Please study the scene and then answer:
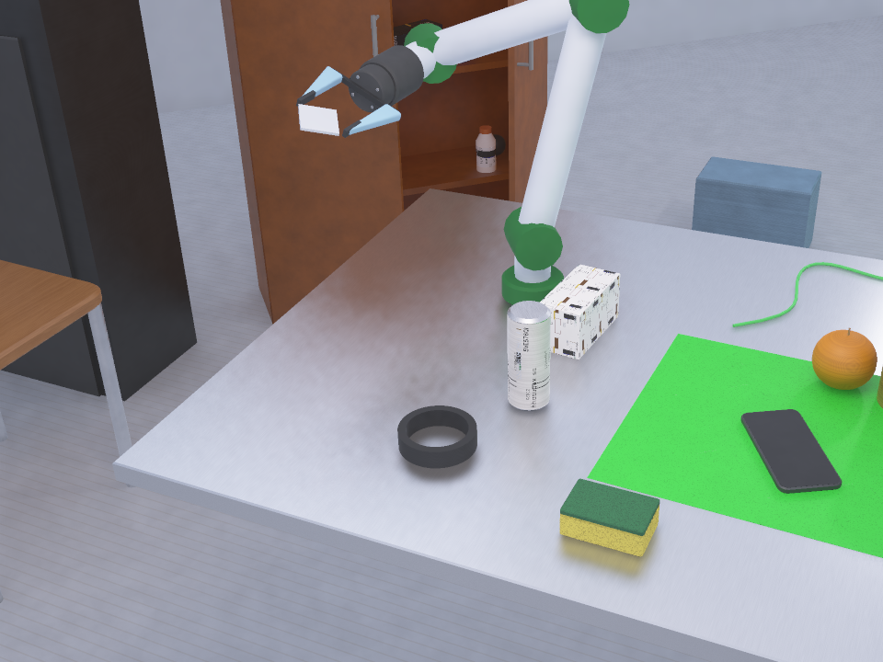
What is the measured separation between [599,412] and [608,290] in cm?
21.4

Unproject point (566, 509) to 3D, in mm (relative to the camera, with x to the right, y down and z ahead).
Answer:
(133, 190, 1220)

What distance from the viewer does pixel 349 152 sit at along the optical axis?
2628 mm

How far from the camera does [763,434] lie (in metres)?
1.37

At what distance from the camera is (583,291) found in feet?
5.12

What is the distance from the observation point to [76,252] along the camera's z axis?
2.48 m

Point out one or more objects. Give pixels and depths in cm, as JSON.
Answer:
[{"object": "tile", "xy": [318, 119], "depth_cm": 149.9}]

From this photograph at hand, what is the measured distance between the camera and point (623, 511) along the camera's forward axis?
1.21 metres

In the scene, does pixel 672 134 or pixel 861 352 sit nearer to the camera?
pixel 861 352

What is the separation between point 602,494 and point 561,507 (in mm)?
50

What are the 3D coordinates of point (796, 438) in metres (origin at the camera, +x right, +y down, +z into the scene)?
(0.421, 0.127, 1.358)

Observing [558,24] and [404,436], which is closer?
[404,436]

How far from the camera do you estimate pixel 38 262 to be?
8.341 ft

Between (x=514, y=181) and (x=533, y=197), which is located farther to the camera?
(x=514, y=181)

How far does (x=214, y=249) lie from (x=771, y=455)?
228.9 cm

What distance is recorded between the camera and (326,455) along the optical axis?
1378 mm

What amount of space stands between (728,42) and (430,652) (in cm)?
361.2

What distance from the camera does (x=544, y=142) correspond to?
1565 mm
